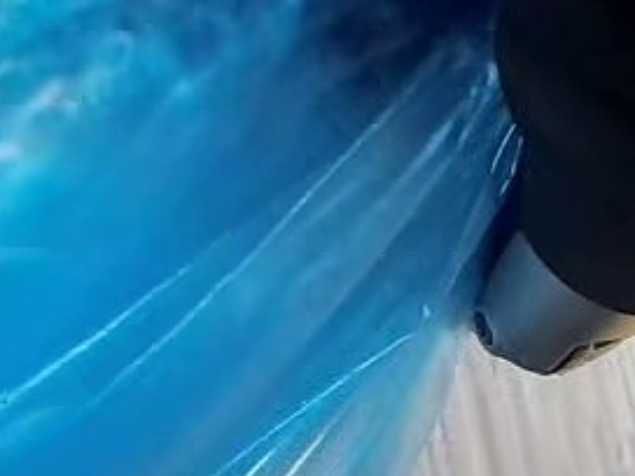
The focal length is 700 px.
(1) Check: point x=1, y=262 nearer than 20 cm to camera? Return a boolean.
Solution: true
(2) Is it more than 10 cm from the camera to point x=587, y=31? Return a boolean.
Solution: false
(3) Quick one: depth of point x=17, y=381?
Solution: 11.1 cm
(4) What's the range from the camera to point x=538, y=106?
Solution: 7.9 cm
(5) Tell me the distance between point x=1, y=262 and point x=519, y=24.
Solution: 7.9 cm
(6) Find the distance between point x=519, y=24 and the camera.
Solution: 7.4 cm
